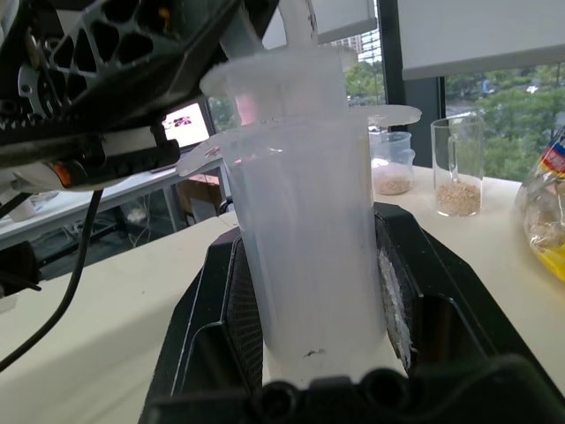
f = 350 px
From the viewpoint of this shot, is the point at (321, 370) under 40 mm away?
a. No
b. Yes
a

From the viewpoint of this shot, is the point at (284, 181) under 200 mm away?
a. Yes
b. No
a

From the viewpoint of this shot, is the point at (526, 359) under 100 mm away?
a. No
b. Yes
b

